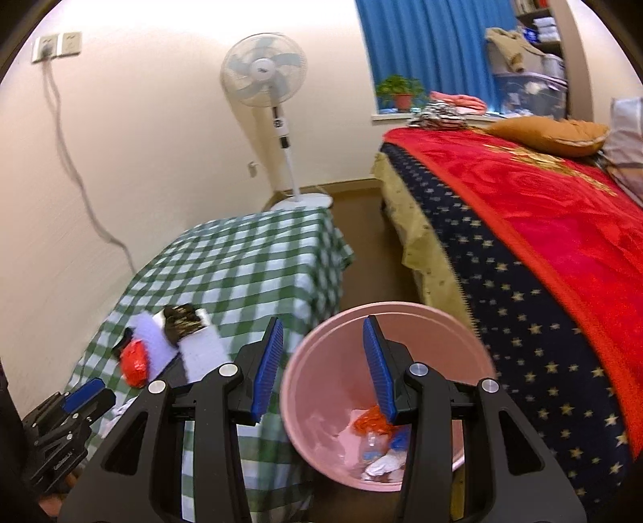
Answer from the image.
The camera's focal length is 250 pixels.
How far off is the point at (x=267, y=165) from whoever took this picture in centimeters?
The point at (x=267, y=165) is at a depth of 154.4 cm.
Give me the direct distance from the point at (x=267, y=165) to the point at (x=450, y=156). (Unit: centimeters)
The 3D distance between the point at (x=267, y=165) and the point at (x=450, y=156) comes to 135.0 cm.
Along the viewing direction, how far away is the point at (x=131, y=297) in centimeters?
Looking through the camera, the point at (x=131, y=297) is about 43.2 cm away.
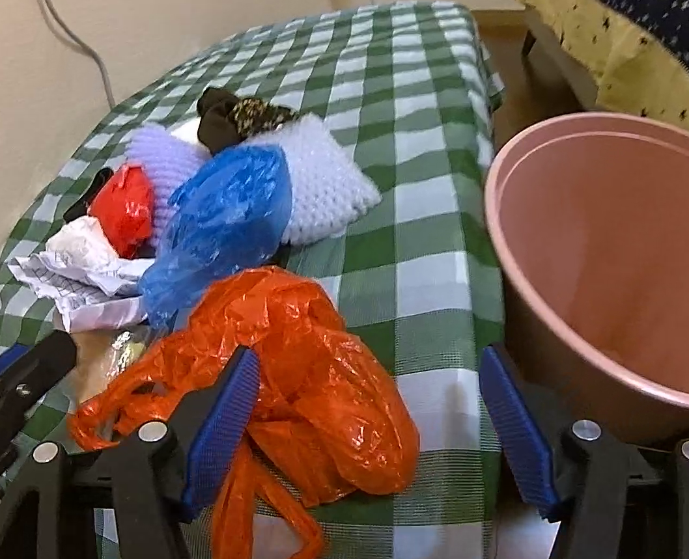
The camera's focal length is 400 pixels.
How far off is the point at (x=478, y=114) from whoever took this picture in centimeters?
The point at (x=478, y=114) is at a depth of 25.8 cm.
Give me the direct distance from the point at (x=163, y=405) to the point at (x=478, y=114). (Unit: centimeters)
The 3D distance between the point at (x=163, y=405) and the point at (x=478, y=114) comes to 26.3 cm.
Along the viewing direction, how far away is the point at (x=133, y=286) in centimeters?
Looking through the camera, the point at (x=133, y=286) is about 17.7 cm away.
